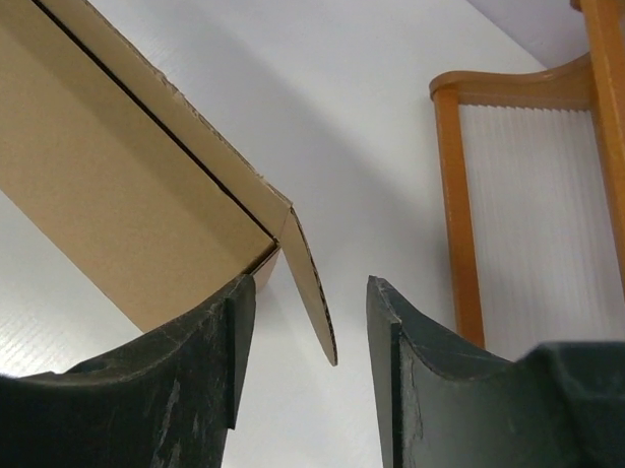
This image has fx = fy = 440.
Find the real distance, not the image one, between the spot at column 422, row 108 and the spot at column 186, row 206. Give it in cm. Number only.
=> 30.0
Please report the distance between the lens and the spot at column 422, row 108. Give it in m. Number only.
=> 0.412
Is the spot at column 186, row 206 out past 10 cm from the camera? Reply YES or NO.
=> YES
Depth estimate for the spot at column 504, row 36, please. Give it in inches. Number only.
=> 17.5
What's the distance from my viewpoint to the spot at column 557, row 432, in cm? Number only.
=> 3.5
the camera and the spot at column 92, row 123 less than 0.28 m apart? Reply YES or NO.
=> YES
